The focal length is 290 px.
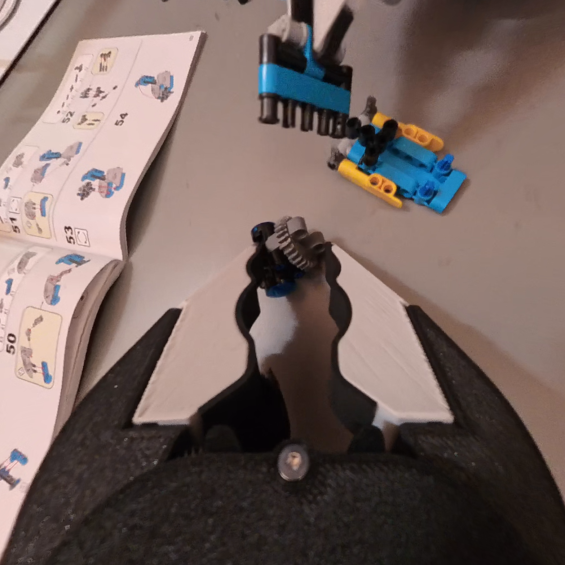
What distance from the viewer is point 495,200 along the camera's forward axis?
0.451 ft

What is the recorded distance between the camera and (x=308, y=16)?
9.6cm

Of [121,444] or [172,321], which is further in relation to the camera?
[172,321]

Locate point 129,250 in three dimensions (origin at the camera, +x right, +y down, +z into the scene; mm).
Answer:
(-99, -22, 195)

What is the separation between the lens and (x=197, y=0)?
230mm

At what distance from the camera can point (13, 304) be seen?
183mm

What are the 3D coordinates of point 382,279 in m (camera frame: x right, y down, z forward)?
(0.052, -0.002, 0.145)

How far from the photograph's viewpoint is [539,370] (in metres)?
0.119

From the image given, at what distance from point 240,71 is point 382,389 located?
0.226 meters

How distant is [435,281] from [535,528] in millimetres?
106

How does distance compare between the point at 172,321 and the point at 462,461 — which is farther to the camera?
the point at 172,321

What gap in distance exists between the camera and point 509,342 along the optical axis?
0.407 ft

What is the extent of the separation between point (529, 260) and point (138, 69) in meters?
0.293

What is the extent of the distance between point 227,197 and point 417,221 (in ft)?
0.369

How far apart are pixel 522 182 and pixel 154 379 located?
17.7 centimetres

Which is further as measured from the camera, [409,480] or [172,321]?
[172,321]

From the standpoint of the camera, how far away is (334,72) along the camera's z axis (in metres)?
0.101

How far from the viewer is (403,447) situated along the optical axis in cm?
6.3

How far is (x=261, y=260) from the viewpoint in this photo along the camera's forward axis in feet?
0.425

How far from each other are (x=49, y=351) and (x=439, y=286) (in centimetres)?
21.3

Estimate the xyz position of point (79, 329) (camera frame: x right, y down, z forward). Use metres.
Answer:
(-0.117, 0.027, 0.176)
